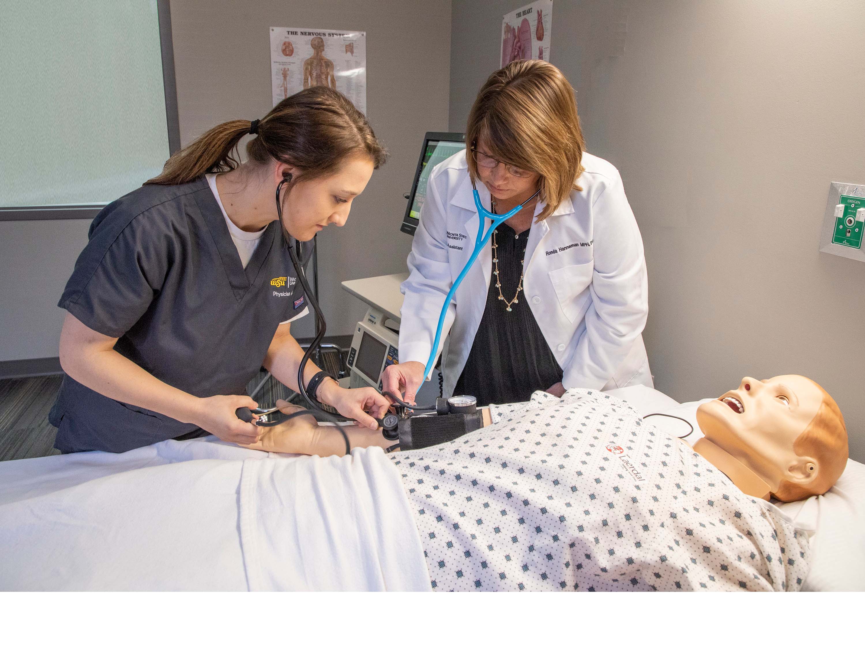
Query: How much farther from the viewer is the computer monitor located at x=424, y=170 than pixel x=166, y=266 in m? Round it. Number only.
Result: 1.0
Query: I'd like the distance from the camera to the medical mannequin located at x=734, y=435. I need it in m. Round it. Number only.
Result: 1.1
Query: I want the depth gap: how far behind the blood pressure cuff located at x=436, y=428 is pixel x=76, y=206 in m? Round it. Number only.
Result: 1.3
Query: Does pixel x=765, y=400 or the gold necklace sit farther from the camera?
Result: gold necklace
